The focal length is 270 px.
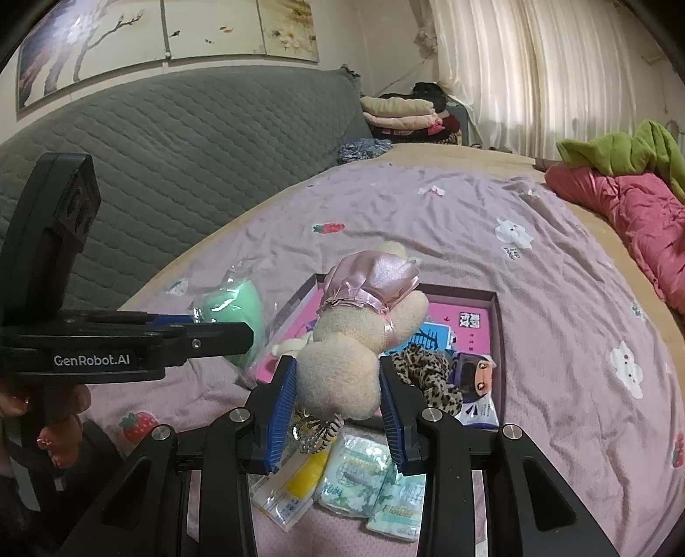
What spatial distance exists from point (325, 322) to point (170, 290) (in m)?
0.500

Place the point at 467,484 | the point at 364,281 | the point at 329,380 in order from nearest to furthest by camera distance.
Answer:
the point at 467,484 < the point at 329,380 < the point at 364,281

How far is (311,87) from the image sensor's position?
1150 mm

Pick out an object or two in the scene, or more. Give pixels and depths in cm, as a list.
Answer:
- leopard-print scrunchie (426, 374): 25.2 cm
- pink satin dress (365, 279): 14.0 cm
- grey headboard (168, 138): 58.2 cm

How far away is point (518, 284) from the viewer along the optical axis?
384mm

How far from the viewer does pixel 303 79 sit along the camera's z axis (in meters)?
1.092

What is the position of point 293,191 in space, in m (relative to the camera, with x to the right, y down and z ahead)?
(-0.172, -0.311, 0.920)

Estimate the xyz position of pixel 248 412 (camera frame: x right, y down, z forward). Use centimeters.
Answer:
(-3.0, 4.2, 7.5)

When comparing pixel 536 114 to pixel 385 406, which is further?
pixel 536 114

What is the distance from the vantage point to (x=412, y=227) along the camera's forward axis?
59.0 cm

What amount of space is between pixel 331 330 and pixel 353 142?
160.9cm

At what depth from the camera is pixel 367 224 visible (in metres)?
0.634

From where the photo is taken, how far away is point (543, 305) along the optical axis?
1.121ft

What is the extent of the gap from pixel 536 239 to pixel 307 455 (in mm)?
605

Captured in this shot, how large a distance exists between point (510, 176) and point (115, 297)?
1393 mm

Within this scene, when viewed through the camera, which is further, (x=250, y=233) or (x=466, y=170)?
(x=466, y=170)

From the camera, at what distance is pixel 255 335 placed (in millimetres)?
164

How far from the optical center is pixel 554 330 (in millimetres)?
300
